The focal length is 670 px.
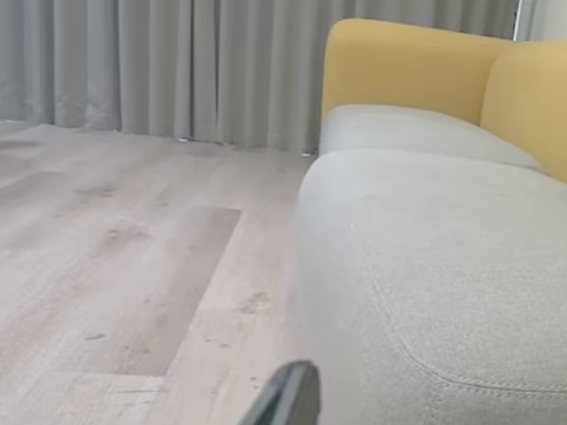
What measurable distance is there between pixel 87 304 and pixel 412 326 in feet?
3.369

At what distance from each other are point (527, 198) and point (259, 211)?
55.85 inches

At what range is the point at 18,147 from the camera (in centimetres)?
298.7

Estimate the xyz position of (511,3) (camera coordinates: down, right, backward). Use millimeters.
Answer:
(-1068, 1151, -3469)

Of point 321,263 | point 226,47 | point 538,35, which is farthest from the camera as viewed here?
point 226,47

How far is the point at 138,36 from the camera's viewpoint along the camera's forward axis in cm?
357.1

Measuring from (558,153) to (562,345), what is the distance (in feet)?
4.462

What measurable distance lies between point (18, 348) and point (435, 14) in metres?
2.825

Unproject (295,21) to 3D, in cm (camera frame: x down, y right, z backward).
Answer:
(-91.0, 7.8, -353.3)

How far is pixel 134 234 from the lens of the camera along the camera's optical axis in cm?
195.1

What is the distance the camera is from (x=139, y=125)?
11.960 ft

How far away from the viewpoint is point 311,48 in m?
3.556

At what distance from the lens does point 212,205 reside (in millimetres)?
2343

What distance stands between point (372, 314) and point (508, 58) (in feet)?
6.669

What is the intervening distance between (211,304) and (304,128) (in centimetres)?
225.3

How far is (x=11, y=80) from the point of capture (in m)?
3.632

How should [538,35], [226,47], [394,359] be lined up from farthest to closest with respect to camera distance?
[226,47] → [538,35] → [394,359]

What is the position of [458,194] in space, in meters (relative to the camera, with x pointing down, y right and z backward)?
(-0.028, 0.252, -0.970)

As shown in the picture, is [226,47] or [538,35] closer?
[538,35]

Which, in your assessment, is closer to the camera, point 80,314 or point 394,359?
point 394,359

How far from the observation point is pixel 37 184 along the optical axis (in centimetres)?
242.2

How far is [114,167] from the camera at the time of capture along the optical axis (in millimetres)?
2811
